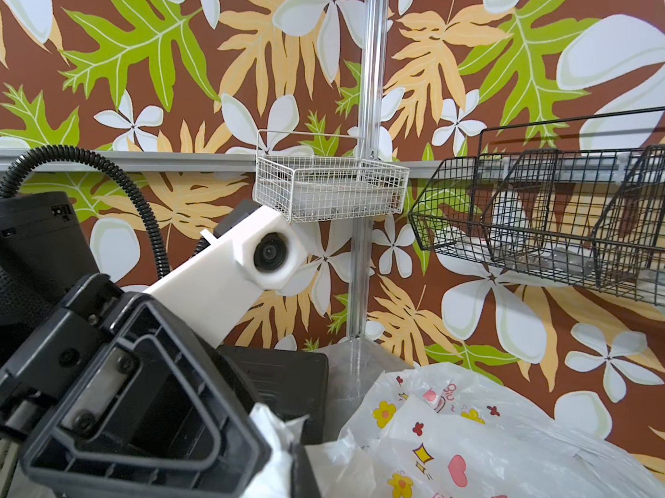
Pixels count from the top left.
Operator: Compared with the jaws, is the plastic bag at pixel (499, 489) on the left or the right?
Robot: right
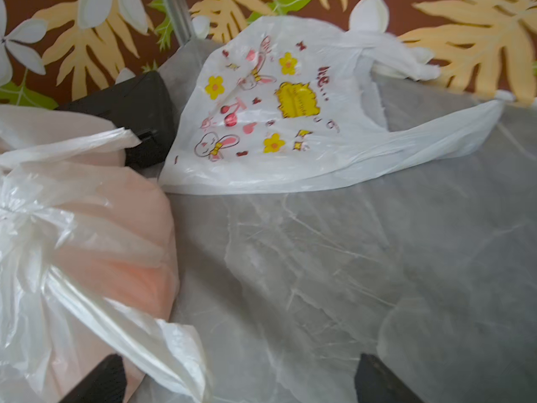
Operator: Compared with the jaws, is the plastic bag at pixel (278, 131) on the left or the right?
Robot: right
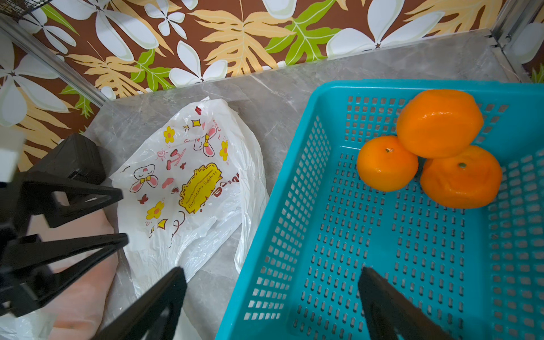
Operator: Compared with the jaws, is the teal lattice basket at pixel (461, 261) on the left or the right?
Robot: right
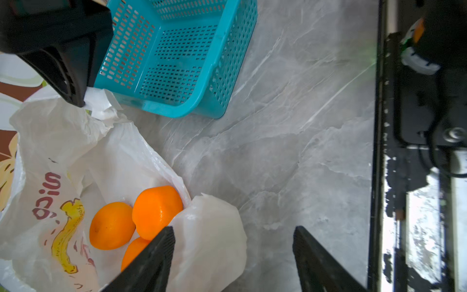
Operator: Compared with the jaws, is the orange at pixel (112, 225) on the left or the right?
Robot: left
